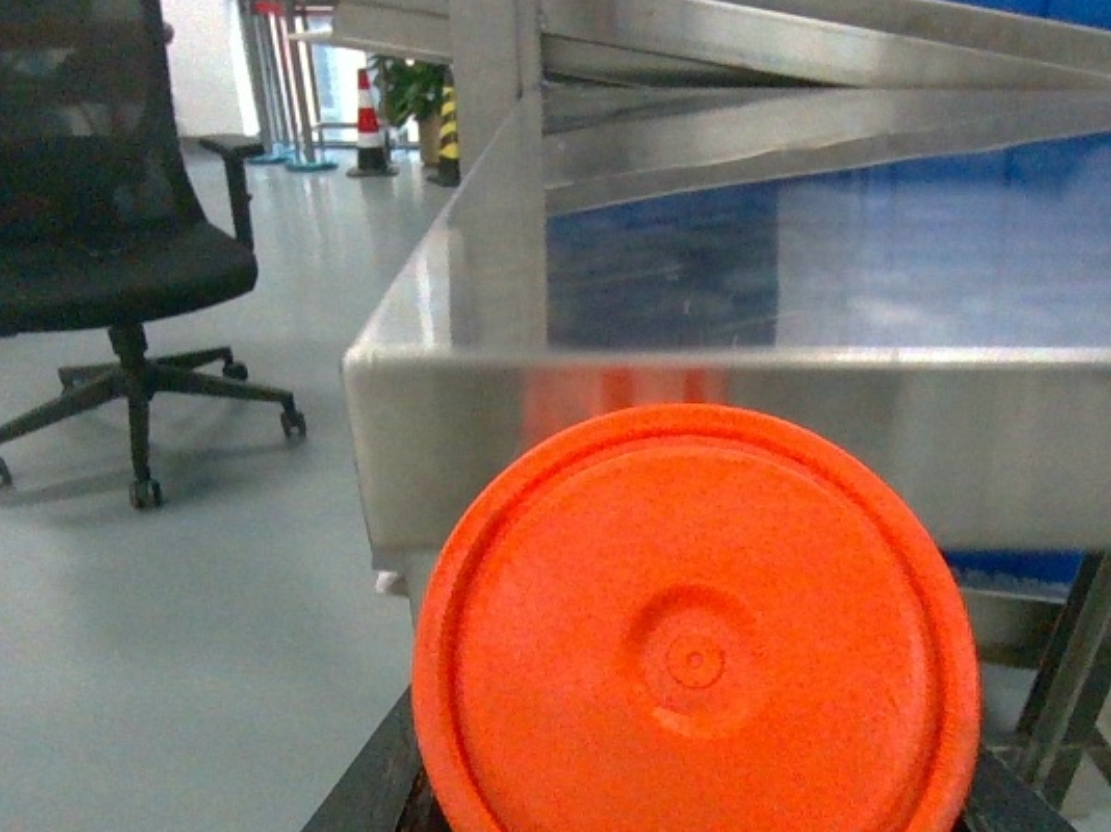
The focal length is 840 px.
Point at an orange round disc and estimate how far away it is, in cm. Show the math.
Location: (698, 699)
Endpoints: (415, 688), (976, 688)
Size in pixels = 976 - 415 = 561 px
Actual size ≈ 4.5 cm
Depth = focal length · actual size / size in pixels = 840 · 4.5 / 561 = 6.7 cm
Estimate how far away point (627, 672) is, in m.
0.068
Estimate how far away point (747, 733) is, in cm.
6.7
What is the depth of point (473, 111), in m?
0.646
